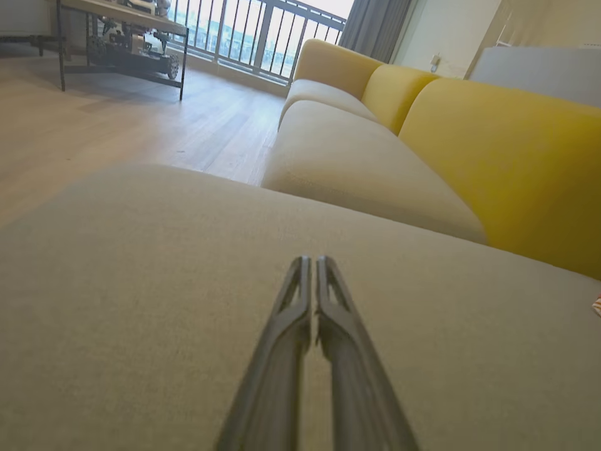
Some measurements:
In this image, the depth of the back cushions seen at 538,169 is roughly 0.705 m.
In this image, the depth of the surface at 249,156 is roughly 1.687 m.
In this image, the depth of the surface at 263,209 is roughly 0.408 m.
In this image, the depth of the surface at 229,200 is roughly 0.411 m.
In this image, the depth of the surface at 321,75 is roughly 2.785 m.
In this image, the depth of the surface at 17,32 is roughly 1.922 m.
The camera's distance to the surface at 225,25 comes out to 3.602 m.
